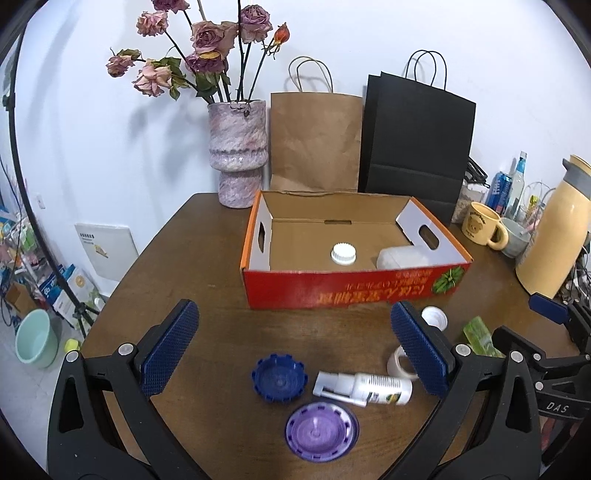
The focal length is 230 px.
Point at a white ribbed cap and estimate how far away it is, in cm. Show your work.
Location: (343, 253)
Edges: (330, 254), (356, 254)
Apparent span = 356 − 330 = 26 px
Physical span ≈ 4.1 cm
Depth = focal length × physical span / apparent span = 230 × 4.1 / 26 = 36.3 cm
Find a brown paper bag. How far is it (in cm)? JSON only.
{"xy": [316, 140], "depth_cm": 45.7}
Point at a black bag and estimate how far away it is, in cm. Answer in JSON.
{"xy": [417, 144], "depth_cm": 39.9}
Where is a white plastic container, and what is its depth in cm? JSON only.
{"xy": [402, 256], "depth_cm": 31.1}
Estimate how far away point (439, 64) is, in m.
0.364
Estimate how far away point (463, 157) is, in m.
0.393
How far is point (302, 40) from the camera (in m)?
0.378
